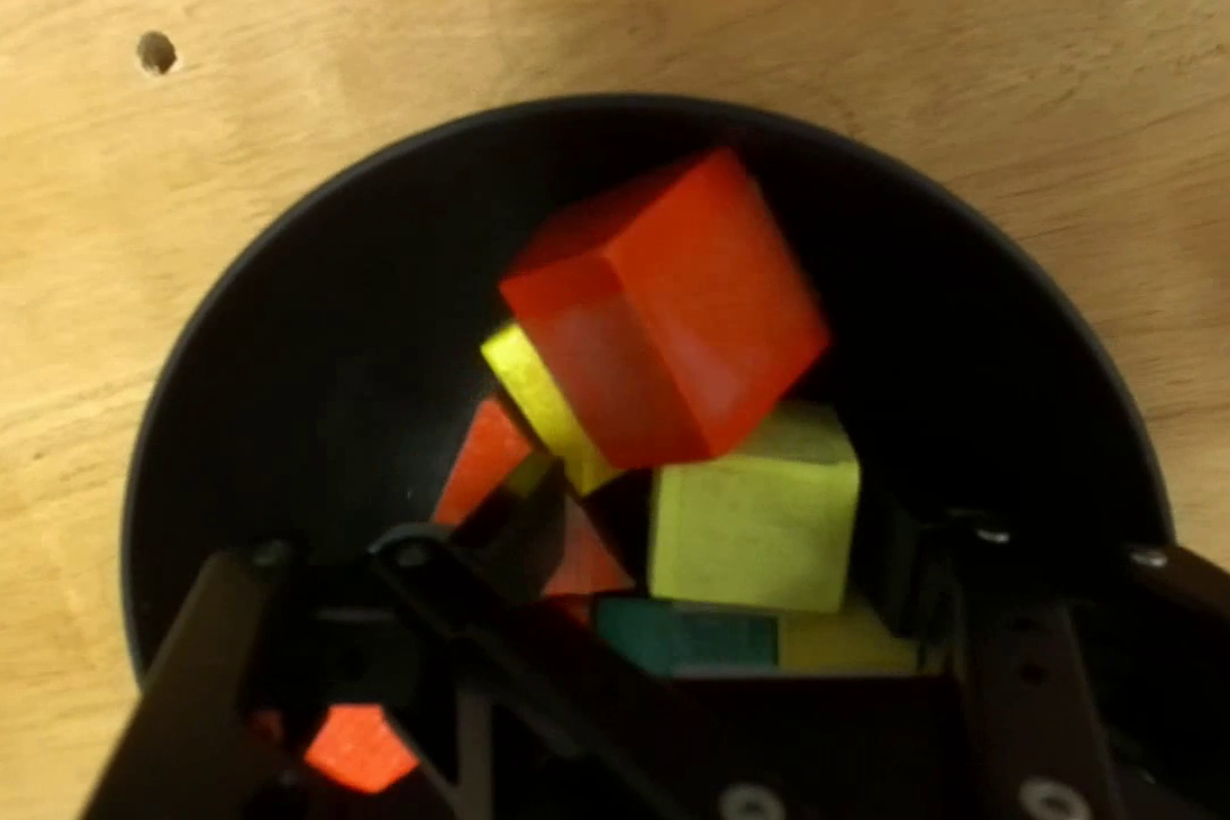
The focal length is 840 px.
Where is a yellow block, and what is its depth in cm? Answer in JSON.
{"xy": [757, 530], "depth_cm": 14.5}
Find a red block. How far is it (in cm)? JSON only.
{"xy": [677, 308], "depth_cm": 12.5}
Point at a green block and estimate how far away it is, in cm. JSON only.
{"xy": [687, 636], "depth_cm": 15.8}
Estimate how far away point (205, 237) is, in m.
0.204
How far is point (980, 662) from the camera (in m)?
0.089
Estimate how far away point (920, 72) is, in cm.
17.2
